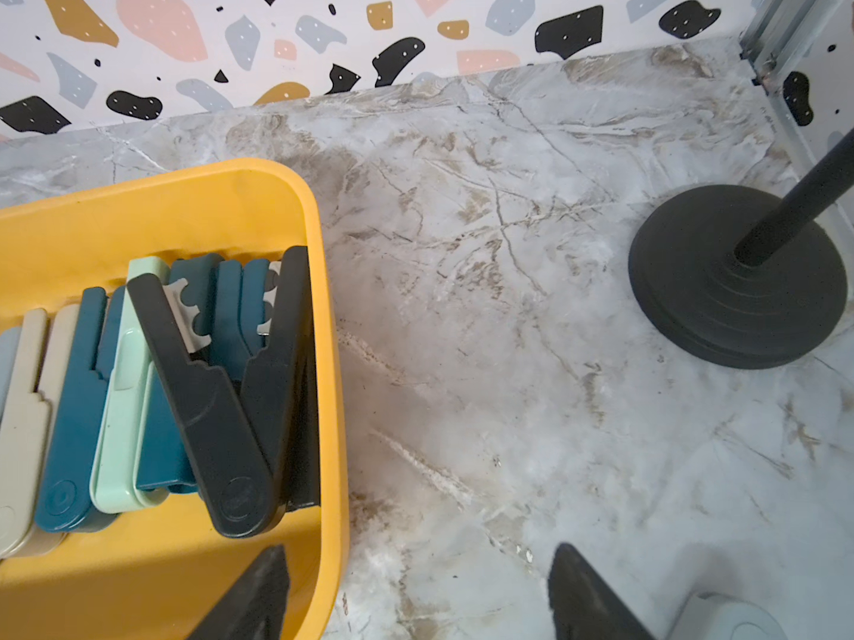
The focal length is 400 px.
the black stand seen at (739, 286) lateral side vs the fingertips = right
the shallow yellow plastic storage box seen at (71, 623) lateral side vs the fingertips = left
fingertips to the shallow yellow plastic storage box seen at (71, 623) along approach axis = 6.7 cm
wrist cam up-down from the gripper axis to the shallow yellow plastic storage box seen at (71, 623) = down: 13.9 cm
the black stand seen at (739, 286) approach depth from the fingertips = 15.8 cm
